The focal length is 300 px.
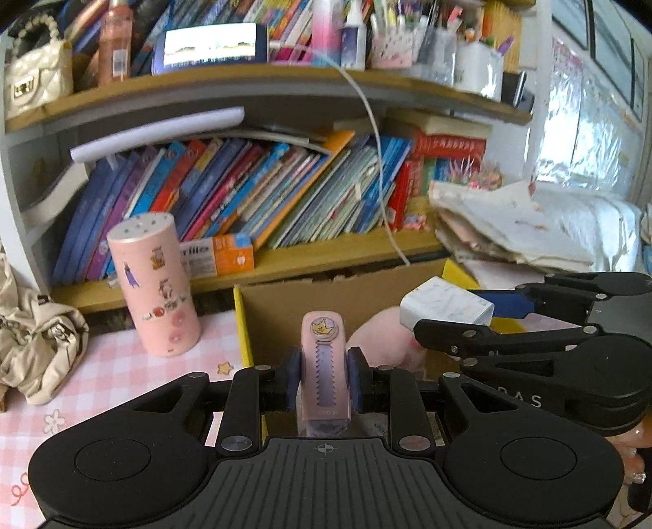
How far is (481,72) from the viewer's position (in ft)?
1.227

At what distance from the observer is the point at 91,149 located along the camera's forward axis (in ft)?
0.789

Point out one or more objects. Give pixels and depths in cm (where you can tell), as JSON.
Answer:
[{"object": "cardboard box", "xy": [285, 309], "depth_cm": 29.9}, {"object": "white cable", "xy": [377, 134]}, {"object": "wooden bookshelf", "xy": [261, 261], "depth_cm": 47.5}, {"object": "lit phone", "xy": [210, 45], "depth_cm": 28.4}, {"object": "pink checked cloth", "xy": [110, 379], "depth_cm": 30.0}, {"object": "pink utility knife", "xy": [325, 366], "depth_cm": 12.5}]

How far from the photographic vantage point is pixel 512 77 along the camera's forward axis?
415 millimetres

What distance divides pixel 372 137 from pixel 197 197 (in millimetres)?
350

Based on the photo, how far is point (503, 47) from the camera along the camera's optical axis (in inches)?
14.25

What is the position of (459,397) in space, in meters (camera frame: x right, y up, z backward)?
(0.038, -0.033, -0.077)

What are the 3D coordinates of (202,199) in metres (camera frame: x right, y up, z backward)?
(-0.189, 0.124, -0.422)

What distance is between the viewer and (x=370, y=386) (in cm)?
9.8

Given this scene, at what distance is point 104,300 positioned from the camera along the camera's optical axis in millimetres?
366

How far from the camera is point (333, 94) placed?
444 mm

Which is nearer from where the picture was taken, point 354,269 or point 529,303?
point 529,303

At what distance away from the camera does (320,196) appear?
495 mm

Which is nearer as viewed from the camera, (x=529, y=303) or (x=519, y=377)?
(x=519, y=377)

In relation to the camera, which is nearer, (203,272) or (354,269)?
(203,272)

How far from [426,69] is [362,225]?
12.11 inches

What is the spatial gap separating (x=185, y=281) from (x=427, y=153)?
0.491 metres

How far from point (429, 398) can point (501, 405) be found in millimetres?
24
